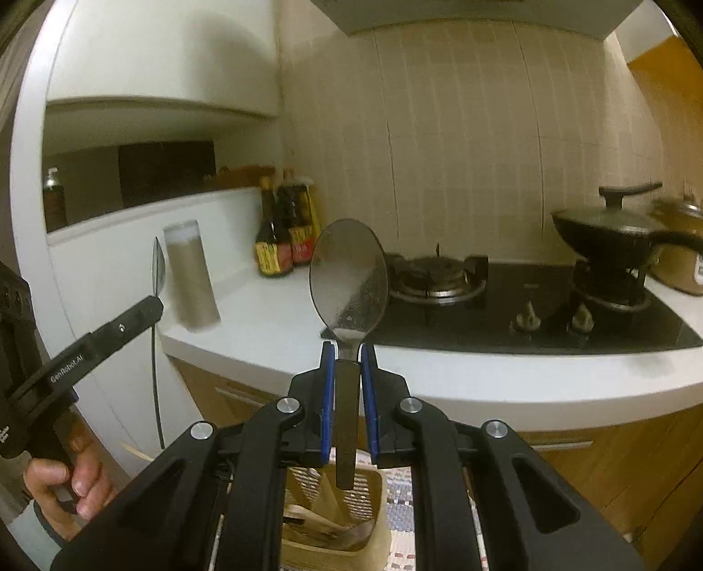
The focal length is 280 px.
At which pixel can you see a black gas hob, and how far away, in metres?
(499, 303), 0.449 metres

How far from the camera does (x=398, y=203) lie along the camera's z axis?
2.618ft

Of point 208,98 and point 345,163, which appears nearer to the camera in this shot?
point 208,98

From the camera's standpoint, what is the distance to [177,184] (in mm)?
819

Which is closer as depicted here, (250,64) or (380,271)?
(380,271)

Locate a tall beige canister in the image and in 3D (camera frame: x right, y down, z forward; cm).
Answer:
(191,276), at (-28.4, -1.6, 44.0)

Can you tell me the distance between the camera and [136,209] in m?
0.411

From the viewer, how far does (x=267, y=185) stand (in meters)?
0.676

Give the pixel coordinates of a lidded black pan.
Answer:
(617, 235)

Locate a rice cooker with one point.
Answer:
[685, 258]

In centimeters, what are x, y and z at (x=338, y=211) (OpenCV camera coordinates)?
(-4.3, -23.8, 87.4)

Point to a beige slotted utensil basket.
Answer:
[374, 536]

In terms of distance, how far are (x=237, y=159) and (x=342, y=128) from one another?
42.9 cm

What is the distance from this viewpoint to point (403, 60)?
2.045ft

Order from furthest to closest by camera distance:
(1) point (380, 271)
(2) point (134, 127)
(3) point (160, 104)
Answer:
(2) point (134, 127), (3) point (160, 104), (1) point (380, 271)

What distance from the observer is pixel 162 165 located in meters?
0.740

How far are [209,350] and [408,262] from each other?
43.0cm

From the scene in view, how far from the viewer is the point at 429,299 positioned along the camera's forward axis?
490 millimetres

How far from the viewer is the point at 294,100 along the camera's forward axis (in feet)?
2.574

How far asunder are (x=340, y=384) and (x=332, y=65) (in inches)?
37.77

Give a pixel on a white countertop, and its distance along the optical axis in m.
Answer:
(277, 326), 0.473 m

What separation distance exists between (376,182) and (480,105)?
399 mm

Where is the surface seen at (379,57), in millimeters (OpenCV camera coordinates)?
(89, -699, 642)
